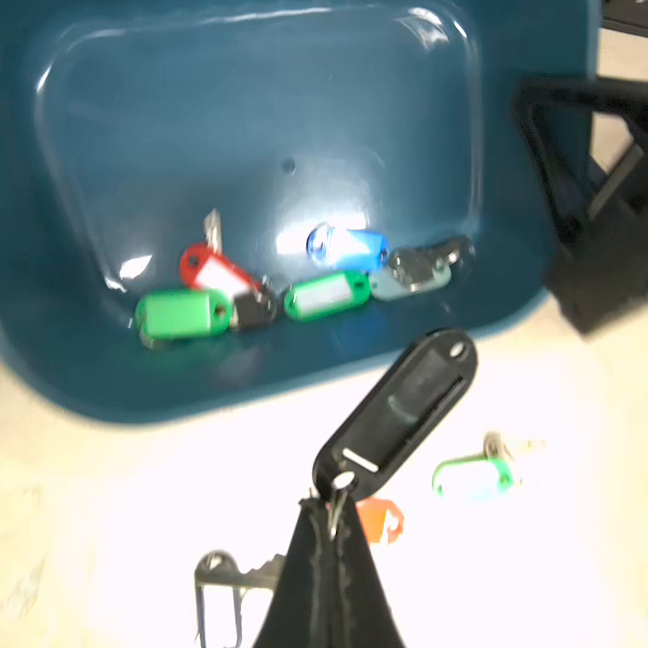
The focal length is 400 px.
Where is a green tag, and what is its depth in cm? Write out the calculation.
Position in the image: (171, 313)
Edges: (134, 323), (232, 304)
Apparent span = √((232 - 134)² + (323 - 304)²) = 100 px
Physical span ≈ 4.7 cm
Depth = focal length · physical span / apparent span = 400 · 4.7 / 100 = 18.8 cm
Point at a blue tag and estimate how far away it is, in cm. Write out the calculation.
Position in the image: (356, 250)
Edges: (306, 243), (388, 255)
Apparent span = √((388 - 306)² + (255 - 243)²) = 83 px
Physical span ≈ 4.7 cm
Depth = focal length · physical span / apparent span = 400 · 4.7 / 83 = 22.7 cm
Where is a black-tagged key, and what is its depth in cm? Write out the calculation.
Position in the image: (438, 389)
Edges: (368, 393), (422, 441)
Apparent span = √((422 - 368)² + (441 - 393)²) = 72 px
Physical span ≈ 1.9 cm
Depth = focal length · physical span / apparent span = 400 · 1.9 / 72 = 10.6 cm
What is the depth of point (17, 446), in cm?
19.3
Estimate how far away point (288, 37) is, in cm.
20.0
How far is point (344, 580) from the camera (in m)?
0.07
